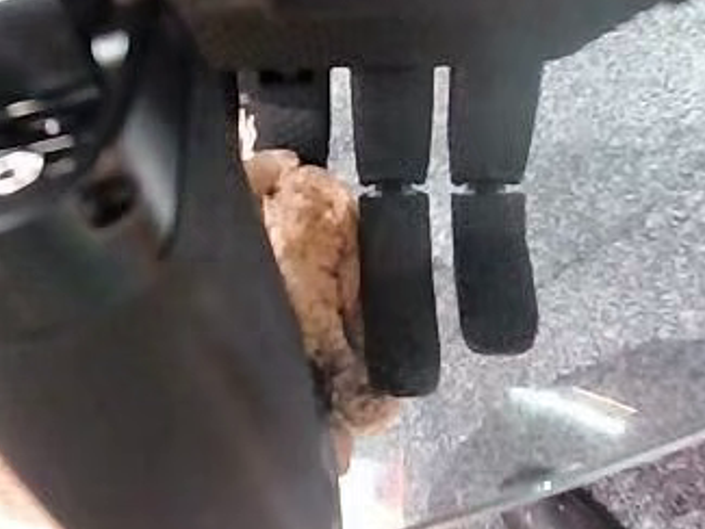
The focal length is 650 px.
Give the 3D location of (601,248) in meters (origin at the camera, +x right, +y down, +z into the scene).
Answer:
(0.216, -0.015, 0.579)

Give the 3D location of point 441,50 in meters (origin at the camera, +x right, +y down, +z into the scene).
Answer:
(0.009, -0.023, 0.071)

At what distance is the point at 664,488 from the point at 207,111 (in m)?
0.59

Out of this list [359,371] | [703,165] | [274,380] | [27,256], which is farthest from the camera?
[703,165]

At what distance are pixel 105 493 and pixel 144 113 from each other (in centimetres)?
4.4

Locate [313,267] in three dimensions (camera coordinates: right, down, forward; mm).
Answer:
(-7, 0, 115)

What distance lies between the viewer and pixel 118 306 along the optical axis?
6.2 cm

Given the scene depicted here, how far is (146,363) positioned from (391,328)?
6.0 centimetres

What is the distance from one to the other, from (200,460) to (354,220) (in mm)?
58

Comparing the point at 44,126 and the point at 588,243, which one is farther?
the point at 588,243

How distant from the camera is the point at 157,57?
6.0cm

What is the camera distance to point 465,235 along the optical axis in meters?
0.13

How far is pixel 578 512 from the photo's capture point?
558 millimetres

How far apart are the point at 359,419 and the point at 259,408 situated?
1.73 inches

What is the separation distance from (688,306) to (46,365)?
0.57 meters

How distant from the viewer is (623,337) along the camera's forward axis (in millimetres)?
570

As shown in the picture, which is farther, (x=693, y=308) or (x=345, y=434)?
(x=693, y=308)

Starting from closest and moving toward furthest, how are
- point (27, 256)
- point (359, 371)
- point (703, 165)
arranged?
point (27, 256), point (359, 371), point (703, 165)

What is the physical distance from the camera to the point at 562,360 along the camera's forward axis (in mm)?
595

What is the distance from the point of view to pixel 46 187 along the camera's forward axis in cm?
5.5

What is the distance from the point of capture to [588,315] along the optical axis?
58.5 centimetres

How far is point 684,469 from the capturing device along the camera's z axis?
1.797ft

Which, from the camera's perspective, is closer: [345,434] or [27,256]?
[27,256]
